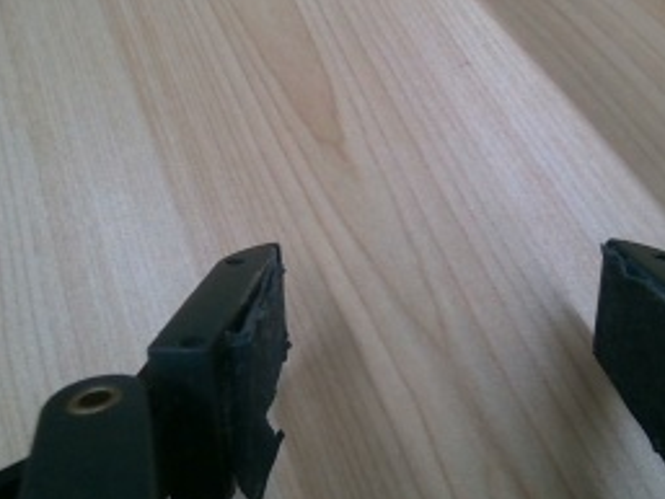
Prompt: From the camera's point of view, is point <288, 133> more than 27 cm away?
Response: No

Prompt: Give the depth of point <381, 381> relative to the camera. Answer in cm. Roughly is fine.
Response: 11 cm

Prompt: What's the distance from my viewpoint to point <567, 71> in cm? Roughly is fine.
Response: 13 cm

Prompt: Would point <495, 24> be more than 30 cm from the camera in this shot?
Response: No

Prompt: For this image, is the camera closer to point <658, 125> or not, when compared with point <645, 386>?
Response: No

